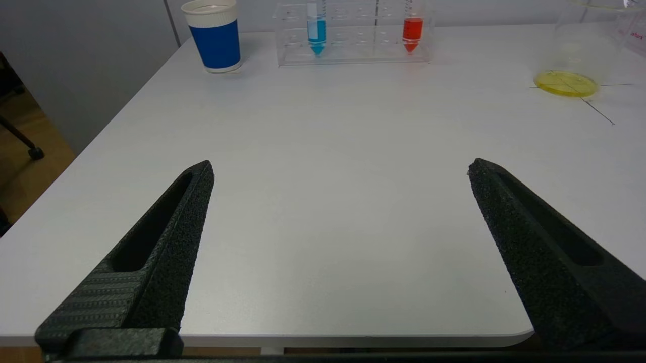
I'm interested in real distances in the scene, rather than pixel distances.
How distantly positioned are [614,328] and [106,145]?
449 millimetres

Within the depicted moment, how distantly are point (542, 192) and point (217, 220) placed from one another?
295 millimetres

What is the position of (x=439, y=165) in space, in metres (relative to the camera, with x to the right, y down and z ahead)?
(0.120, -0.014, 0.327)

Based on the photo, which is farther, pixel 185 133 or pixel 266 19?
pixel 266 19

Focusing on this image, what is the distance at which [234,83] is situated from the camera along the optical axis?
1.585 feet

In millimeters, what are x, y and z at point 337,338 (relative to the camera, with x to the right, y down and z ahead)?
(12, 103, 210)

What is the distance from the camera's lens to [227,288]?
0.238m

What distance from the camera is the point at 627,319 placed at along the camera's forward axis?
0.061 metres

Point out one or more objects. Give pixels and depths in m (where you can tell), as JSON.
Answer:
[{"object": "cup", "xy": [214, 33], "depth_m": 0.467}, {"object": "beaker", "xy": [580, 55]}]

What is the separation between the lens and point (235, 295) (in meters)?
0.233

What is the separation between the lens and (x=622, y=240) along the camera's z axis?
0.252 m

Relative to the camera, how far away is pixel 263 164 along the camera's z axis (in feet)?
1.118

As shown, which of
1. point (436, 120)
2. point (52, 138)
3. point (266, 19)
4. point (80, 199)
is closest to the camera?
point (80, 199)

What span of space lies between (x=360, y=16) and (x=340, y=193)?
473 mm

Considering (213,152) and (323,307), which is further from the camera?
(213,152)

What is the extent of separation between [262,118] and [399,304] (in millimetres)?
277

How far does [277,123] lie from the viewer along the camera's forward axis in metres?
0.398

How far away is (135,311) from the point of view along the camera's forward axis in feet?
0.215
